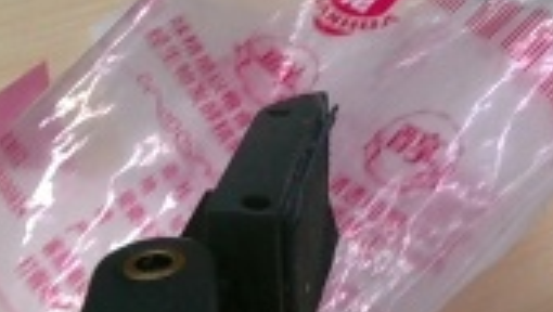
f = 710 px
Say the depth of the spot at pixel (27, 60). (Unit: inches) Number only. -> 10.2
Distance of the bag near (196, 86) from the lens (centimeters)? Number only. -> 15.8
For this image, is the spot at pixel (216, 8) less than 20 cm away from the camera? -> yes
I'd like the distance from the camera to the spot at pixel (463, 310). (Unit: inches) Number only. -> 6.9
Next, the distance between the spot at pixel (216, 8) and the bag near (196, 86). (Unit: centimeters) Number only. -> 2.1
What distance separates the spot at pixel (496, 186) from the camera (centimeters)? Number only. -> 13.2
